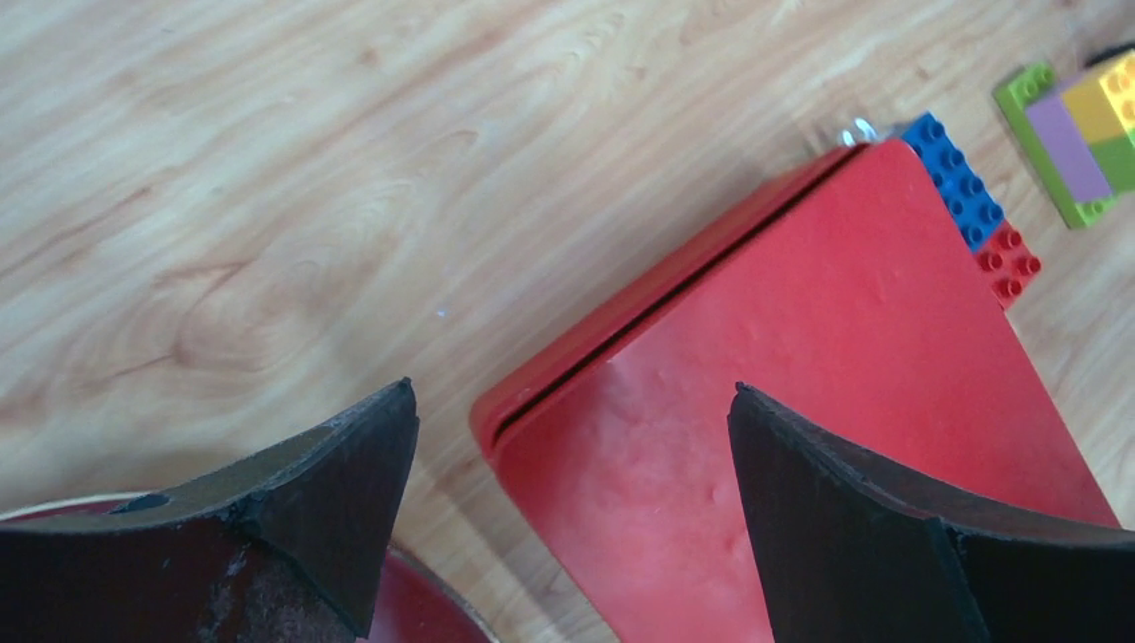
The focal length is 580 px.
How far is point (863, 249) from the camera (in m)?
0.226
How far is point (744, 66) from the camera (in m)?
0.291
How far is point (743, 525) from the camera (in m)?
0.206
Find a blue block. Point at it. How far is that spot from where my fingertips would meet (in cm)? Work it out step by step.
Where the fingertips would meet: at (572, 395), depth ≈ 14.9 cm
Blue block: at (975, 210), depth ≈ 26.5 cm
Forward = object depth − fingertip depth = 26.5 − 14.9 = 11.6 cm
Right of the fingertips ≈ 18.5 cm
Down from the fingertips ≈ -7.1 cm
Straight-line distance = √(forward² + right² + down²) = √(11.6² + 18.5² + (-7.1)²) = 23.0 cm
